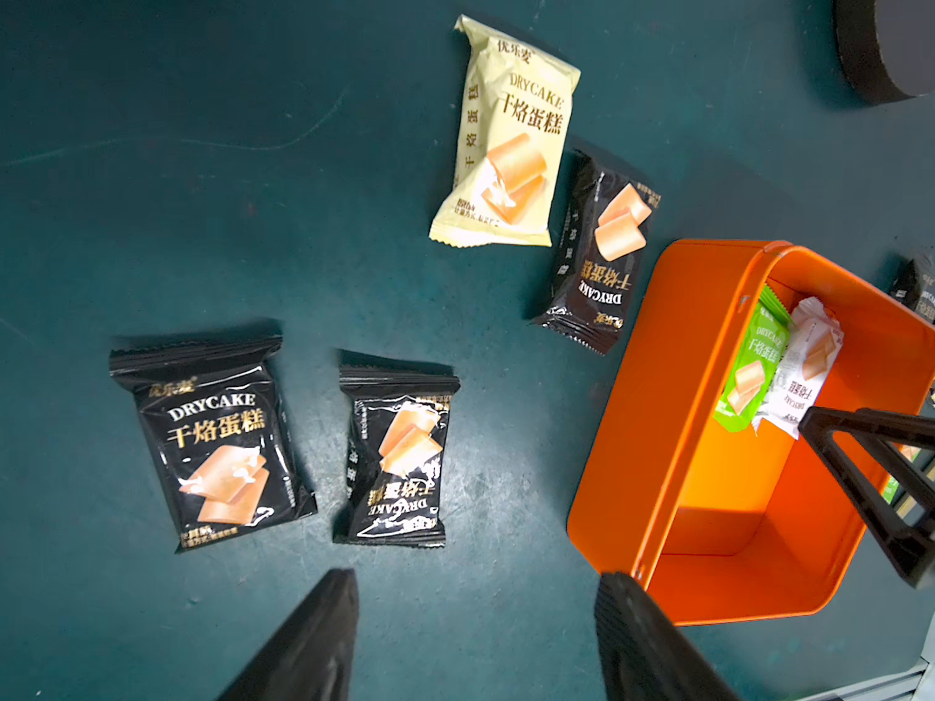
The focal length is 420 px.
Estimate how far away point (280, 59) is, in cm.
14.3
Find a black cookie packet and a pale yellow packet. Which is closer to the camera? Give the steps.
Black cookie packet: at (611, 203), depth ≈ 18.9 cm
Pale yellow packet: at (516, 107), depth ≈ 16.0 cm
Comparison: 16.0 < 18.9
Closer: pale yellow packet
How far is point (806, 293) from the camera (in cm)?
26.4
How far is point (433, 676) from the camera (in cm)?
23.9
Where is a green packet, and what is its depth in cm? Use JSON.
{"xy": [765, 339], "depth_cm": 24.9}
